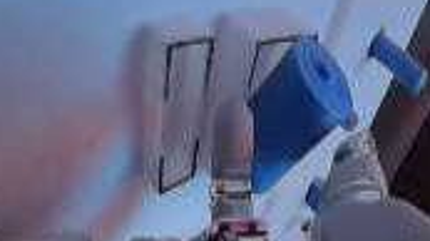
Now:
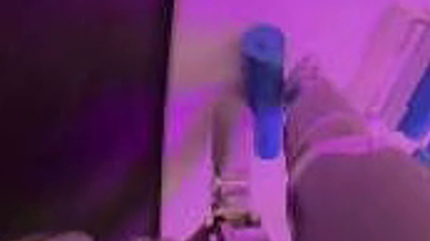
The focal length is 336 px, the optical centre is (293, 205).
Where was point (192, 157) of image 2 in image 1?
out of view
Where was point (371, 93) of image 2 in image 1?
[157, 163]
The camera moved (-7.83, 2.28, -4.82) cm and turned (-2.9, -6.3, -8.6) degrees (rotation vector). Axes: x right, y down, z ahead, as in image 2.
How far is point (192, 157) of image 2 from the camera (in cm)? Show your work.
Match in image 1: out of view, so can't triangulate
Depth by eye ≈ 13.1 cm
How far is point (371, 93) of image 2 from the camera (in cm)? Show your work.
Match in image 1: (157, 163)
Lens distortion: too large to triangulate
Depth by eye ≈ 17.6 cm
